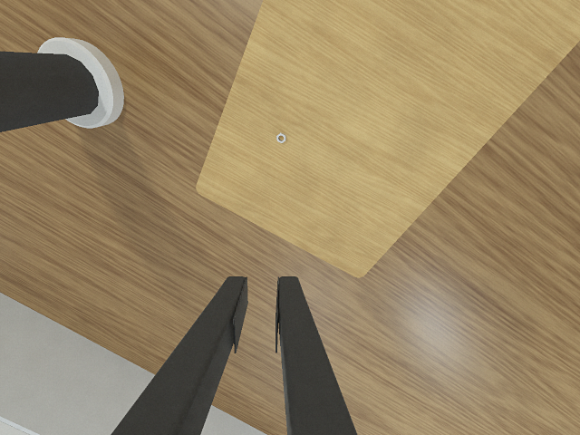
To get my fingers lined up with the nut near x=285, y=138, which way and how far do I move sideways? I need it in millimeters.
10mm to the right

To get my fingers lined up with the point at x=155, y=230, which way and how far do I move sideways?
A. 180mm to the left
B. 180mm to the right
A. 180mm to the left

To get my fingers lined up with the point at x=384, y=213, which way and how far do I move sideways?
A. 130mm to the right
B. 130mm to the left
A. 130mm to the right

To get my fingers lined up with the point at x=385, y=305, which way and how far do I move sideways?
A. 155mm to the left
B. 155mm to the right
B. 155mm to the right

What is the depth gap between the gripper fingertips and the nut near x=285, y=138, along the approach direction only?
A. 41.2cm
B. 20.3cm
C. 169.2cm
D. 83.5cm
B. 20.3cm

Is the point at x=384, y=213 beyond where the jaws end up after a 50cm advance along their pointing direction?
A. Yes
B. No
B. No

